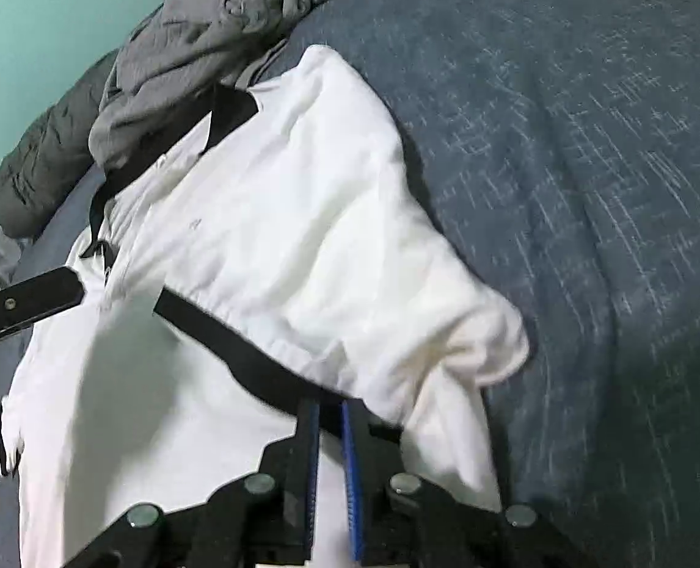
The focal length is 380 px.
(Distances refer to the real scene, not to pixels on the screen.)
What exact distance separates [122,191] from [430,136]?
14.19 inches

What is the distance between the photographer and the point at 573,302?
0.10 m

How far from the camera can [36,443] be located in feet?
0.77

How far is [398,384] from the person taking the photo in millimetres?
107

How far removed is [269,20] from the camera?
34.8cm

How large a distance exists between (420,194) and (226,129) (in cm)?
19.1

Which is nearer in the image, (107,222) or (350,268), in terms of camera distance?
(350,268)

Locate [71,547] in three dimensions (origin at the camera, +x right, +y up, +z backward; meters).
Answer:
(-0.184, -0.173, -0.150)

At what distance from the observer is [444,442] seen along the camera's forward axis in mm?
93

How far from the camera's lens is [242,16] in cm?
32.5

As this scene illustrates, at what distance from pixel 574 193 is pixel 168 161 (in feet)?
1.12

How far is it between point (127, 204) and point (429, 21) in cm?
32.8

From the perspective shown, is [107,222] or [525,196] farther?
[107,222]

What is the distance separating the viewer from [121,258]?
25.2cm

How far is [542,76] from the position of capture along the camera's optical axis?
14.0 centimetres

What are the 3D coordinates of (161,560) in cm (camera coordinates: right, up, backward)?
(-3.5, -5.2, -5.0)

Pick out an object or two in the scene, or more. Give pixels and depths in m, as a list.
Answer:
- short sleeve (360, 288): 0.131 m

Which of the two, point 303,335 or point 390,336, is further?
point 303,335
